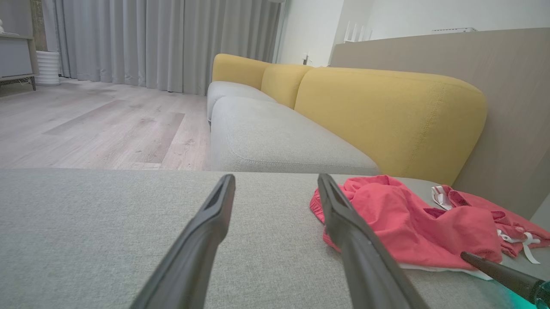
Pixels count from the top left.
camera-to-surface at [332, 14] distance:
1.8 m.
camera-to-surface at [143, 24] distance:
2.8 m.
camera-to-surface at [195, 28] distance:
2.9 m.
camera-to-surface at [352, 13] distance:
1.7 m.
camera-to-surface at [168, 53] distance:
3.0 m.
camera-to-surface at [345, 130] distance:
1.0 m.
3D dist the garment near [400, 219] to the surface at [168, 53]:
3.6 m.
